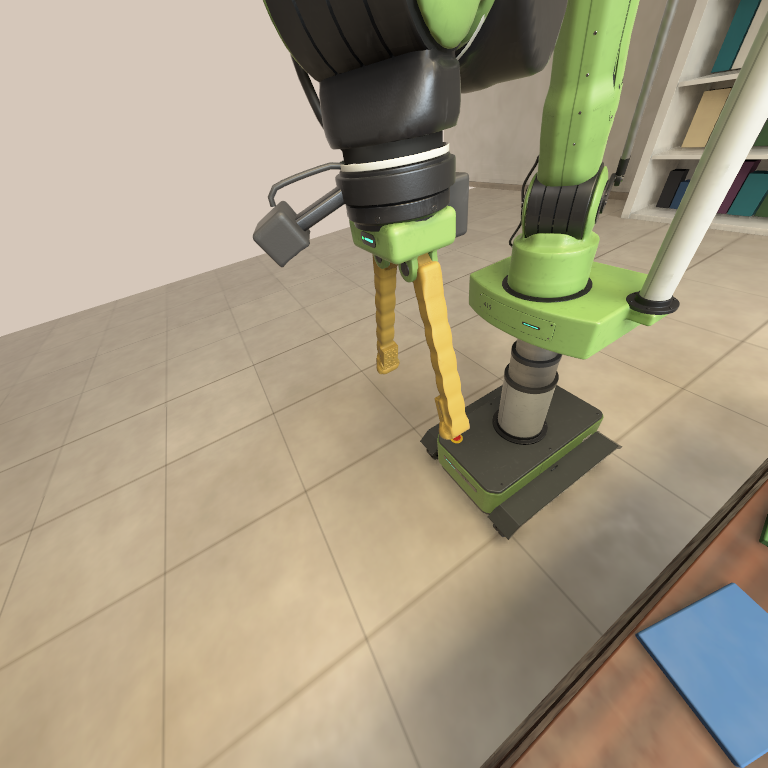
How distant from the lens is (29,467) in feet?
5.637

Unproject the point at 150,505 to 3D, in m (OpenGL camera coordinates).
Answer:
(-1.117, -0.581, -1.407)

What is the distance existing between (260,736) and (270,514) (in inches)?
25.19

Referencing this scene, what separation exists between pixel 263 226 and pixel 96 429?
250.5cm

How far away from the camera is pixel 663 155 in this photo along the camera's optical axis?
9.105 feet

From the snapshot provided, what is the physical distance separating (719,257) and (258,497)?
369.9 cm

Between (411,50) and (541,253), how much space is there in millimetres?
628

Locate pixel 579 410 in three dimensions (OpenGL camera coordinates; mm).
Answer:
(767, -104, -1154)

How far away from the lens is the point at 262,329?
8.383ft

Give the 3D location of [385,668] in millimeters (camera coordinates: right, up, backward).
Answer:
(4, -844, -872)

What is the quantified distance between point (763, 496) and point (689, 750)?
31.9 centimetres

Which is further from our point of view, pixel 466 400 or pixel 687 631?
pixel 466 400

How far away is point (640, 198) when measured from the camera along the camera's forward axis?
3.114 metres

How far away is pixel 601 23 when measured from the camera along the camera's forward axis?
39.9 centimetres

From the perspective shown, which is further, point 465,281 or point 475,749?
point 465,281

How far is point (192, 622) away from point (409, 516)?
0.845m

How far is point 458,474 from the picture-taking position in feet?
3.697

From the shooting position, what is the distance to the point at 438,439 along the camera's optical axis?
1.175 m

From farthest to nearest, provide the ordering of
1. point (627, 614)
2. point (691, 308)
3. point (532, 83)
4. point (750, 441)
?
point (532, 83) > point (691, 308) > point (750, 441) > point (627, 614)

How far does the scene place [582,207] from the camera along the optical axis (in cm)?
56.5

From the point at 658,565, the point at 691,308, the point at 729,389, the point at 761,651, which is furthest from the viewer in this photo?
the point at 691,308

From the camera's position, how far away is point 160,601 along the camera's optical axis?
1.093 meters

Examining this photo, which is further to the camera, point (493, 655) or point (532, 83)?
point (532, 83)
